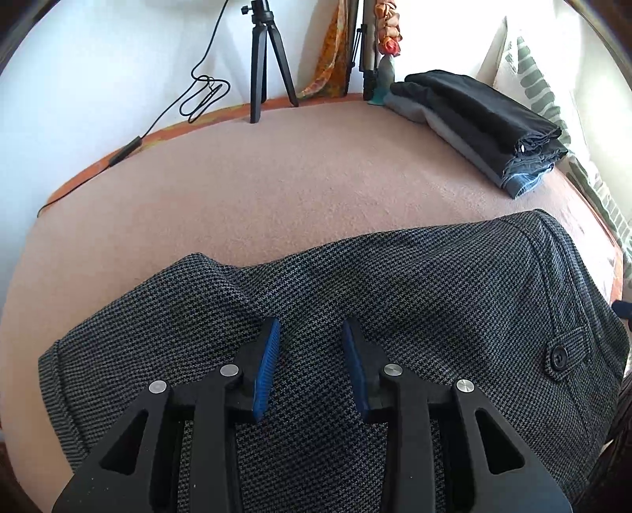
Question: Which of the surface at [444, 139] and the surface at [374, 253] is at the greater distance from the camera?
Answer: surface at [444, 139]

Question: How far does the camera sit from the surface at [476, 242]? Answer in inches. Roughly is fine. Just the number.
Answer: 5

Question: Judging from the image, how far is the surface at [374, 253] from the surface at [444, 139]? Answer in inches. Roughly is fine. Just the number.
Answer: 11

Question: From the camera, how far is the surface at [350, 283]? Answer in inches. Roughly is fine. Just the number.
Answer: 5

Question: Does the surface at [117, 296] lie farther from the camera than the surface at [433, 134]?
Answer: No

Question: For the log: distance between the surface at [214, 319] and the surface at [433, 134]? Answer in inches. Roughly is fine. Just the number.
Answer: 14

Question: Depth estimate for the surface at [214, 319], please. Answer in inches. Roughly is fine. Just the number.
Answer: 4

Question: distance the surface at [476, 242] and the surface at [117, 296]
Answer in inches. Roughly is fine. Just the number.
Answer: 10

